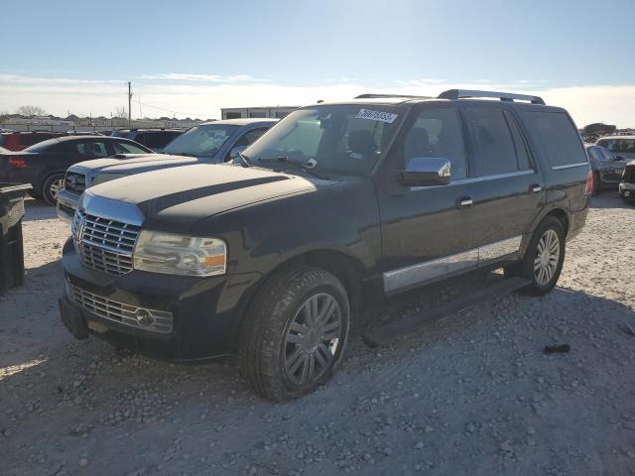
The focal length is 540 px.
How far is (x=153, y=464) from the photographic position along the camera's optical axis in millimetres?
2807

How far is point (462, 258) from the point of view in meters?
4.51

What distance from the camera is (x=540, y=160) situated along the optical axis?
17.7ft

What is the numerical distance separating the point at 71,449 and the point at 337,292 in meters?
1.77

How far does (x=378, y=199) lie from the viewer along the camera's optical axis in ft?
12.3

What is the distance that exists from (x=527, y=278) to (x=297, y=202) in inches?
125

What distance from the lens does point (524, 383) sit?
3811 millimetres

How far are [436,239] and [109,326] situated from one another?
2.42 meters

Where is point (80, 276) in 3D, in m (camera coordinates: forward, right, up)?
(3.35, -1.46, -0.24)

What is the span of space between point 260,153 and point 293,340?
5.92 ft

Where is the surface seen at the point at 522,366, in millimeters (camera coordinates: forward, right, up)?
(4074, 1537, -964)

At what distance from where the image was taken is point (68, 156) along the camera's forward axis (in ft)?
39.7

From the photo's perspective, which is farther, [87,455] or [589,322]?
[589,322]

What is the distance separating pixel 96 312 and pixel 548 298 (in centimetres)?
448

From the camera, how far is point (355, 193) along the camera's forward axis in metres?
3.64

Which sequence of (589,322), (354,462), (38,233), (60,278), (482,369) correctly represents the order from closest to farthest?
(354,462)
(482,369)
(589,322)
(60,278)
(38,233)

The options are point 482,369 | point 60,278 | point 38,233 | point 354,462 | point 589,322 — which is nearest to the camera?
point 354,462

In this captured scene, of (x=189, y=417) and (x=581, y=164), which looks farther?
(x=581, y=164)

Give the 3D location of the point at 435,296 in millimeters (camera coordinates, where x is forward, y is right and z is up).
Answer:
(5578, 1208, -596)

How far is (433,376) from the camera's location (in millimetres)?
3869

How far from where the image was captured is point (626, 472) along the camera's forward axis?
9.42 feet

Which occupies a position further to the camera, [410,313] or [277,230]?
[410,313]

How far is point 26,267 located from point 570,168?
6.32 meters
